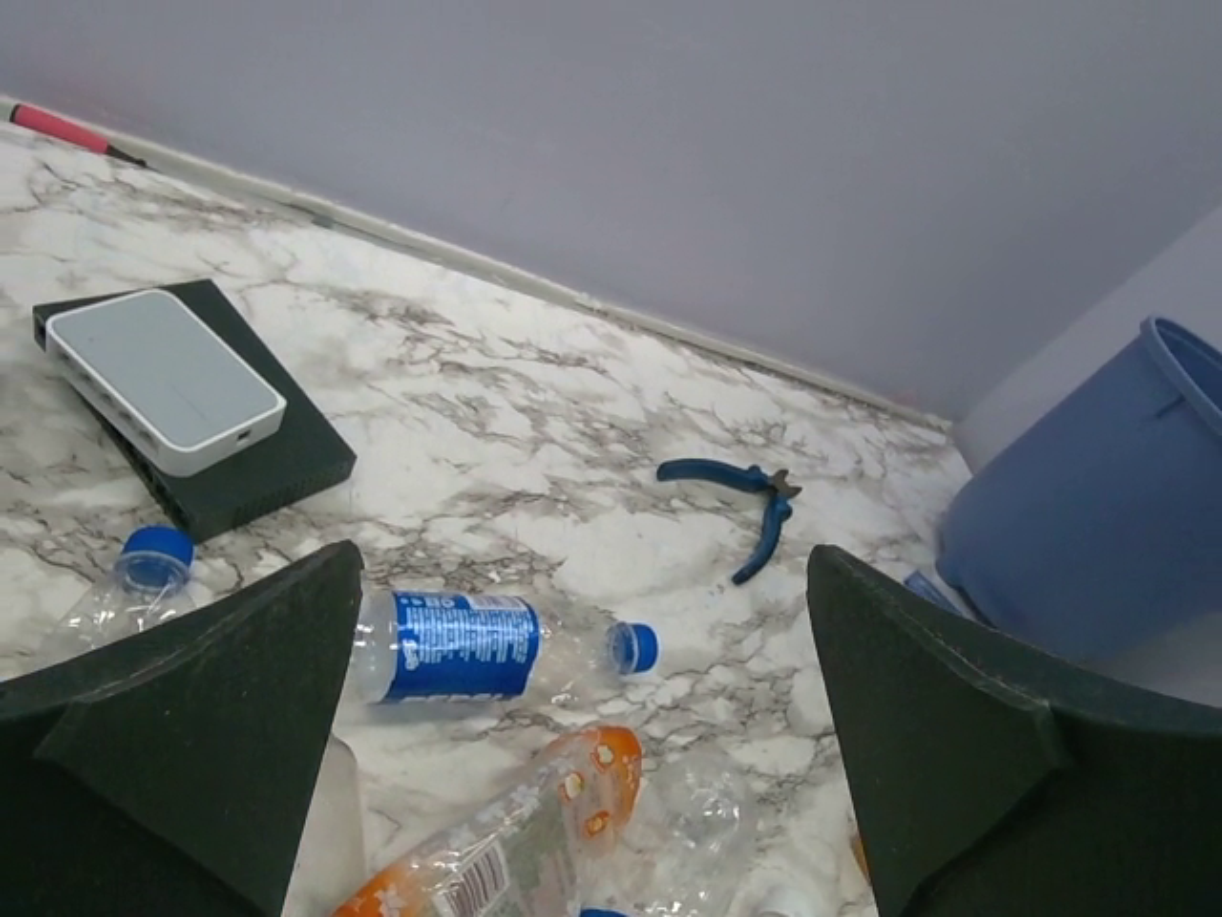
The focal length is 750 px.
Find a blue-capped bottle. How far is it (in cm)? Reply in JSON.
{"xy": [426, 644], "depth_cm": 35.9}
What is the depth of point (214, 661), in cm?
9.4
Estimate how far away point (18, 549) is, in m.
0.348
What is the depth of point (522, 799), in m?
0.316
